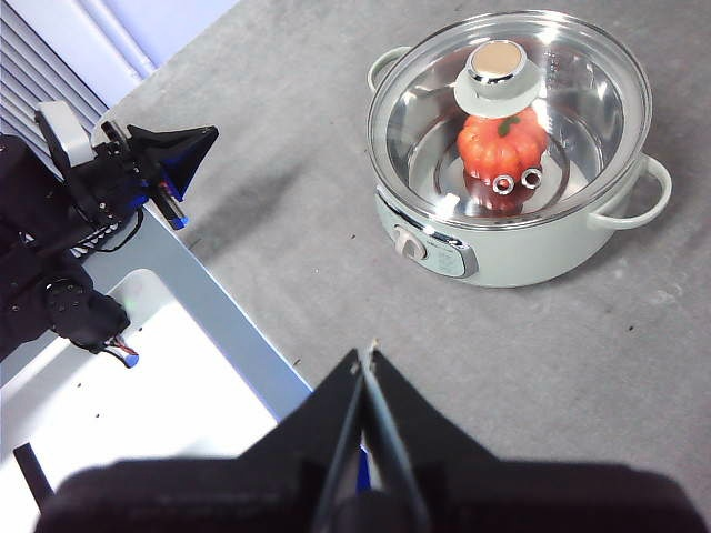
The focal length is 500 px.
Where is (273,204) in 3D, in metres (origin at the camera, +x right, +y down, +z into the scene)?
(-0.115, -0.076, 0.636)

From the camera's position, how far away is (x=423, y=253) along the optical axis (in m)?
0.461

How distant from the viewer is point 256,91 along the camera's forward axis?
2.417ft

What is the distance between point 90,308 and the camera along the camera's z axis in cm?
52.1

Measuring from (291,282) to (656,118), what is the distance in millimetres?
446

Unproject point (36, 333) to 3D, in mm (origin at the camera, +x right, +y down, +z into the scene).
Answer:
(-313, 66, 480)

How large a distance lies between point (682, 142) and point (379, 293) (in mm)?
361

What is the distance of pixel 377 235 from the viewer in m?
0.580

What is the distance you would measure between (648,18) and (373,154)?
0.425 meters

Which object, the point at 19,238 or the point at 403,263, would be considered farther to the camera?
the point at 403,263

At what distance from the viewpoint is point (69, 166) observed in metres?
0.436

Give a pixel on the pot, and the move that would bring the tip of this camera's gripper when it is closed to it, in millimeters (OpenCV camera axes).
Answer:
(534, 240), offset (139, -46, 274)

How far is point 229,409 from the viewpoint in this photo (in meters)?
0.528

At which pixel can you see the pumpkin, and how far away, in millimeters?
[502, 142], 467 millimeters

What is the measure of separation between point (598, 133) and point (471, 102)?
0.157 m

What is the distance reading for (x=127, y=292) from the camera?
0.627 metres

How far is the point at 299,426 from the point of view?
0.289 feet

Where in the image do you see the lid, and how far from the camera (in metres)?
(511, 110), 0.405 metres

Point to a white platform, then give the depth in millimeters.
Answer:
[144, 376], 567 millimeters

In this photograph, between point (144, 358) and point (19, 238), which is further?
point (144, 358)

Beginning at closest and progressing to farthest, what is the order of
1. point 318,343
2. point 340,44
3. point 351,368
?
point 351,368 → point 318,343 → point 340,44
